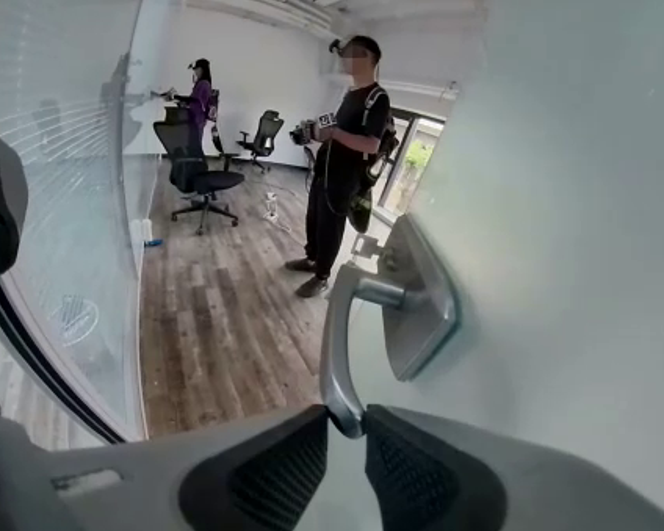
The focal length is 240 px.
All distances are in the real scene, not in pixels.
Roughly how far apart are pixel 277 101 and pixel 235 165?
1.377m

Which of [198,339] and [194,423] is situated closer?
[194,423]

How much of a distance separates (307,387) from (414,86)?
3511 mm

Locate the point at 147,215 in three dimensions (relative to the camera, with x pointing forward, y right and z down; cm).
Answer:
(191.8, -170.8, -49.1)

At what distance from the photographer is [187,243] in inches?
69.19

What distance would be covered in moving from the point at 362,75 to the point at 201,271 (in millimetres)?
1516

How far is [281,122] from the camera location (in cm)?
377.7

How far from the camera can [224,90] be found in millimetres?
3248

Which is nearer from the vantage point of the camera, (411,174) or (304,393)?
(304,393)

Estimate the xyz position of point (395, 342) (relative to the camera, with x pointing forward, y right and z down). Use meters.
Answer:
(0.138, 0.039, 0.047)

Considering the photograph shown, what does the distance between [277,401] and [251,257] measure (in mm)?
1179

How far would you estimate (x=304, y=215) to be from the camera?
292.1 centimetres

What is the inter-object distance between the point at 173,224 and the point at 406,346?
2.345m

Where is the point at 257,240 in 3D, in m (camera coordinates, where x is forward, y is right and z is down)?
(2.100, -0.669, -0.230)

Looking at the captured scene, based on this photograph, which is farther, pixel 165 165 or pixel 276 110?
pixel 276 110

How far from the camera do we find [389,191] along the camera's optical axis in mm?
3818

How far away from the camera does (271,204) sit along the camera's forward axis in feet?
9.523

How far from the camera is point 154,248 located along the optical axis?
1581mm

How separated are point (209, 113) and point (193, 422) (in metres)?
3.334

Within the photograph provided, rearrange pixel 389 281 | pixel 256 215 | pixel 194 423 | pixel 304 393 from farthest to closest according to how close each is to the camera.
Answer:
pixel 256 215
pixel 304 393
pixel 194 423
pixel 389 281

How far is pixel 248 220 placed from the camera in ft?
7.837

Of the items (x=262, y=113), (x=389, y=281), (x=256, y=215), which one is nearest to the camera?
(x=389, y=281)

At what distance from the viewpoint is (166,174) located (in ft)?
9.476
